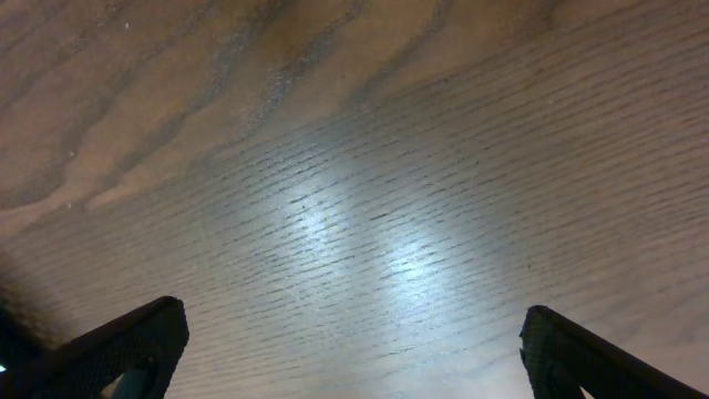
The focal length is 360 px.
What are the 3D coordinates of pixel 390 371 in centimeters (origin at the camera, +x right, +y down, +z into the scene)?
(2.4, 10.8, 22.2)

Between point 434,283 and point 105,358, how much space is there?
0.488ft

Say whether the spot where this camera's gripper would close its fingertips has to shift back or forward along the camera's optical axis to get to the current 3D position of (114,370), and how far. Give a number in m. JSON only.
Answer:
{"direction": "back", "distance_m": 0.025}

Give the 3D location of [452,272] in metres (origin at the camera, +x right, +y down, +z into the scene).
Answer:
(0.051, 0.037, 0.181)

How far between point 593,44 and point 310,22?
0.102 metres

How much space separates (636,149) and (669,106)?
18 millimetres

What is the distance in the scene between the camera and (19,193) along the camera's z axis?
7.13 inches

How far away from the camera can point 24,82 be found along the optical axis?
0.153 meters

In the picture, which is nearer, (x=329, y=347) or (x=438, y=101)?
(x=438, y=101)

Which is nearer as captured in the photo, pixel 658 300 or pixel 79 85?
pixel 79 85

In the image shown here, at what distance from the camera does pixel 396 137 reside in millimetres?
150

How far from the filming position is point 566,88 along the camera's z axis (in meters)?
0.135

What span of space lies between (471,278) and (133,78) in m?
0.180

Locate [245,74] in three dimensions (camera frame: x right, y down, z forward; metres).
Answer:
(-0.042, -0.049, 0.143)

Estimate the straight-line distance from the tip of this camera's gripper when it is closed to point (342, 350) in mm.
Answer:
135

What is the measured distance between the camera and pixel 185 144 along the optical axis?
16.0cm

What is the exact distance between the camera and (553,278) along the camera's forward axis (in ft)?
0.584

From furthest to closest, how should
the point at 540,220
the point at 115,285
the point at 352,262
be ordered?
the point at 115,285 > the point at 352,262 > the point at 540,220

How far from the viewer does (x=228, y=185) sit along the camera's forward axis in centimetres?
16.8

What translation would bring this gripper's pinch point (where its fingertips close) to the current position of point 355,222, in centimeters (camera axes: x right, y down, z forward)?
(0.2, -2.3, 7.7)

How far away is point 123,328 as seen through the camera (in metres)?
0.077

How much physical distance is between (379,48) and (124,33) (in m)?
0.100

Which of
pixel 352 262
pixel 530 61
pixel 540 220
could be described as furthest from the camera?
pixel 352 262

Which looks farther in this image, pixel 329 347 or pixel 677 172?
pixel 329 347

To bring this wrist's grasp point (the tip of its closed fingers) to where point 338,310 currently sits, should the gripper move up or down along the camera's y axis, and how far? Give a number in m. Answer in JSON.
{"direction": "down", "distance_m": 0.028}

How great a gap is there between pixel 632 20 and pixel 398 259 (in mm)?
131

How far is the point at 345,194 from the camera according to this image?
6.50 inches
